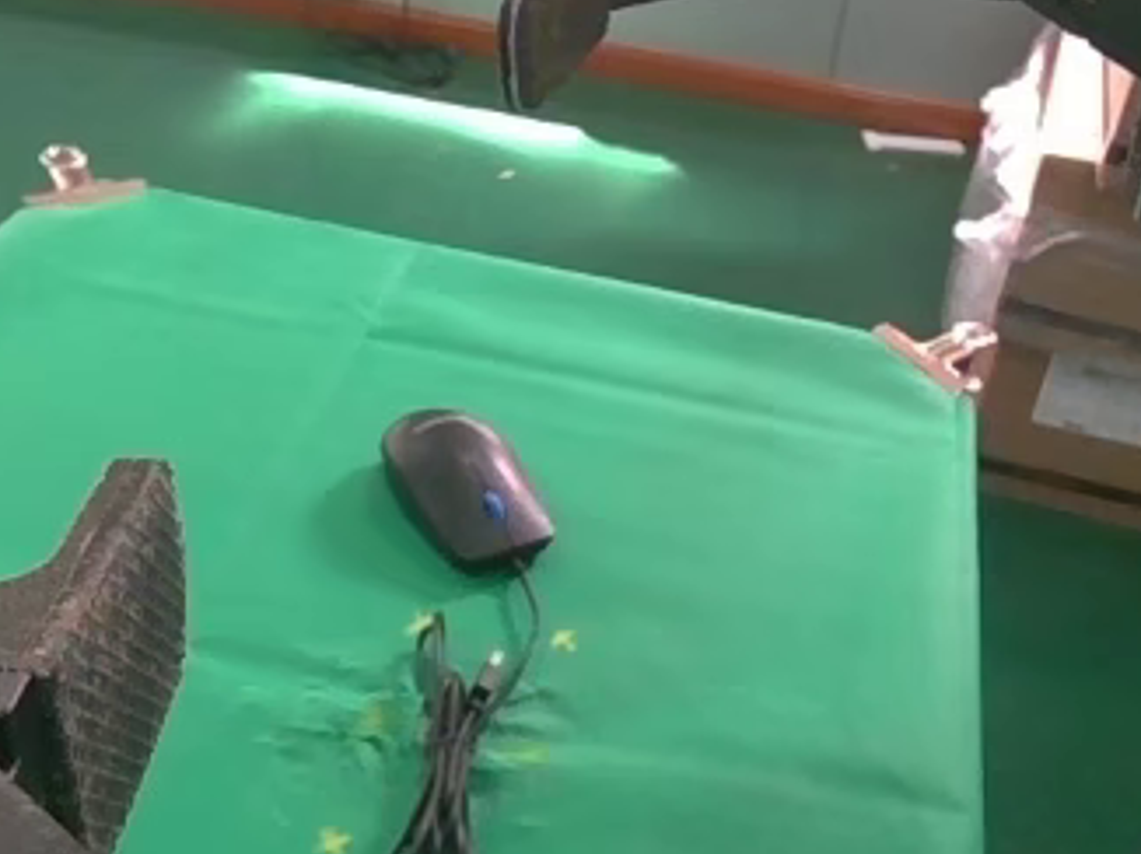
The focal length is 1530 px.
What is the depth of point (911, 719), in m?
0.66
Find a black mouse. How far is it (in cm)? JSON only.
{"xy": [463, 484], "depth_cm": 72.8}
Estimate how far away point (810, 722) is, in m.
0.65
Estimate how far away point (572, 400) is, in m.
0.84
